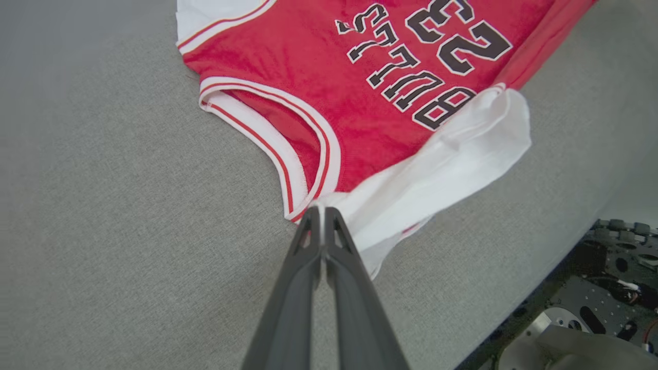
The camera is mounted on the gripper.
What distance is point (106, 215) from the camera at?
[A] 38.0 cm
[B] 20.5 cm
B
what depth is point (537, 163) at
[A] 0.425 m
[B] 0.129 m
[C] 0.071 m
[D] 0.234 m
D
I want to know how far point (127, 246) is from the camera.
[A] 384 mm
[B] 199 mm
B
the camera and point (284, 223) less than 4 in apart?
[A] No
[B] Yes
A
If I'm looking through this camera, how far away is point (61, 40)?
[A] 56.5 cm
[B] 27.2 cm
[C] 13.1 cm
B
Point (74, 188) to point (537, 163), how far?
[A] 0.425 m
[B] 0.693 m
A
